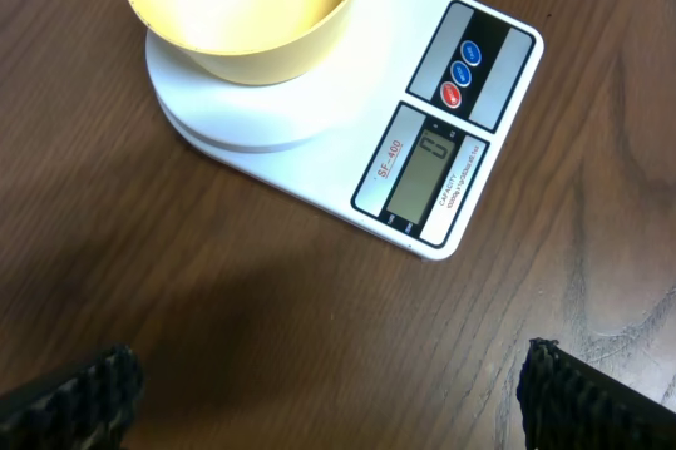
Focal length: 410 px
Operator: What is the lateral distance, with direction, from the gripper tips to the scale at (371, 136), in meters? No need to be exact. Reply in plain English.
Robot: Maybe 0.02 metres right.
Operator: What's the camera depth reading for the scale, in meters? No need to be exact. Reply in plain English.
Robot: Approximately 0.23 metres.
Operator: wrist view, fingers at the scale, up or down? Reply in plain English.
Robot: Up.
